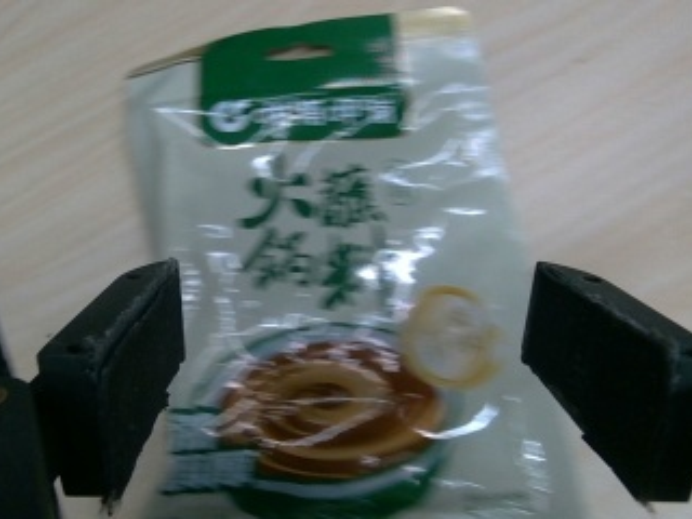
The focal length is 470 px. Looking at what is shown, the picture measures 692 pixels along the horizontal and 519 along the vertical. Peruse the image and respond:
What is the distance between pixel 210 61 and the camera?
0.561ft

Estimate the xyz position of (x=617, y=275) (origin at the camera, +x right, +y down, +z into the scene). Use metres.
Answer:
(0.083, 0.005, 0.149)

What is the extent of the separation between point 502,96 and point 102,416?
0.16 meters

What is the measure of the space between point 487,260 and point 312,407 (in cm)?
7.0

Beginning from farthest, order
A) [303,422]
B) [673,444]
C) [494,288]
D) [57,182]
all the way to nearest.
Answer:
[57,182] > [494,288] > [303,422] > [673,444]

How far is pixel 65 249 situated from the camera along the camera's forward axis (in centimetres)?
16.1

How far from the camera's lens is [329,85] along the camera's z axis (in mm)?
168

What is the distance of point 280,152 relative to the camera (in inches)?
6.26

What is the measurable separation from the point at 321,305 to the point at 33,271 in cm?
10.7

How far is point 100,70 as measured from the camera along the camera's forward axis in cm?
18.4

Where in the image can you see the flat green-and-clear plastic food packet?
(331, 290)

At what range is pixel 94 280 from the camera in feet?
0.51

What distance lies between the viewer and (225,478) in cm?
12.1

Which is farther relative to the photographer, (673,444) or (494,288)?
(494,288)

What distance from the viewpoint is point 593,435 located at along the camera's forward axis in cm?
8.3

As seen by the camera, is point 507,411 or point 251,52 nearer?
point 507,411

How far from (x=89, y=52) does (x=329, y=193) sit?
124 millimetres

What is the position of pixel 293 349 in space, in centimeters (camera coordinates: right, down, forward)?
(-1.5, 2.5, 13.2)
